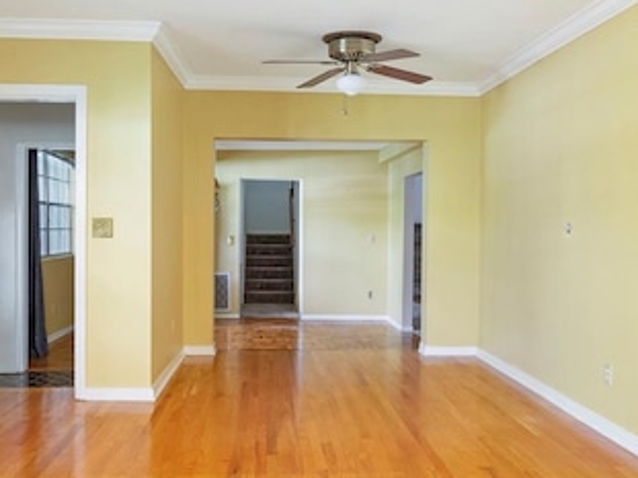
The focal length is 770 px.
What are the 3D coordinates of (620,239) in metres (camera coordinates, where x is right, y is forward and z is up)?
(1.74, 4.49, -0.01)

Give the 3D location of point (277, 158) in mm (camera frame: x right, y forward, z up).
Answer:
(-587, 10960, 1111)

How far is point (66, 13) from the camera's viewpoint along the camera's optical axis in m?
5.05

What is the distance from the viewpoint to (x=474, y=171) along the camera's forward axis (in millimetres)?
7424

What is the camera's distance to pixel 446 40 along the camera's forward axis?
5761 millimetres

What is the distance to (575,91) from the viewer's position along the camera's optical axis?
206 inches

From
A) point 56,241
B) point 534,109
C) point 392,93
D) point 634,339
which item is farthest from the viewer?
point 56,241

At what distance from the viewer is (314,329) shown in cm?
980

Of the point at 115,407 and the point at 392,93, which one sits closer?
the point at 115,407

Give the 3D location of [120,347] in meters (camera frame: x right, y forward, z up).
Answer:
(-1.40, 5.29, -0.77)

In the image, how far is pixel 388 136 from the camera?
7402 mm

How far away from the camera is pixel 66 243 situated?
9143 millimetres

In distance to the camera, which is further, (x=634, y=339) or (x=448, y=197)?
(x=448, y=197)

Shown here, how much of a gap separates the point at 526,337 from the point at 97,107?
3.65 meters

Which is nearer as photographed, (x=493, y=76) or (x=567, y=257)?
(x=567, y=257)

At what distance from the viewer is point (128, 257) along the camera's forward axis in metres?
5.30

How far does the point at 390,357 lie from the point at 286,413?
2.55 m

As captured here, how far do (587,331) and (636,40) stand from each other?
175cm

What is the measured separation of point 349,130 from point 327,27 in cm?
207

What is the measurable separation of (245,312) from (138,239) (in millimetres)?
6563

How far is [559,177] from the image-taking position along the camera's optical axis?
215 inches

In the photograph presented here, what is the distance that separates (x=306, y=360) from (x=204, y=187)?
6.28ft

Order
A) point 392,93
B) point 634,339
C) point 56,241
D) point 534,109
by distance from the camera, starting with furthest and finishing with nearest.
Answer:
point 56,241 > point 392,93 > point 534,109 > point 634,339
